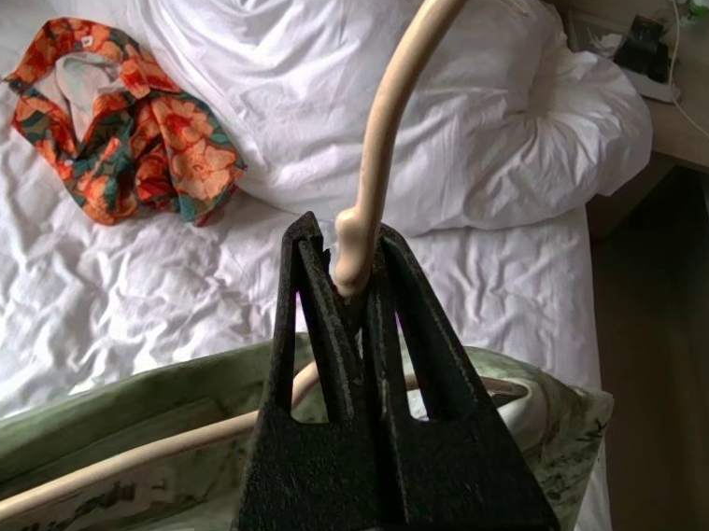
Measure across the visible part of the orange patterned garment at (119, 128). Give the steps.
Actual size ≈ 22.8 cm
Opposite edges: (66, 188), (167, 76)
Size in the image = √((167 − 66)² + (188 − 76)²) = 151 px
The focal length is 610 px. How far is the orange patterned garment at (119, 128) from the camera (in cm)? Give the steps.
Distance = focal length × actual size / size in the image = 610 × 22.8 / 151 = 92.1 cm
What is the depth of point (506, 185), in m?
0.941
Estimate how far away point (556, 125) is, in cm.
101.0
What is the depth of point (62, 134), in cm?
92.4
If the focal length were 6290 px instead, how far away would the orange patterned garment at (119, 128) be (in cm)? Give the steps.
Distance = focal length × actual size / size in the image = 6290 × 22.8 / 151 = 949.7 cm
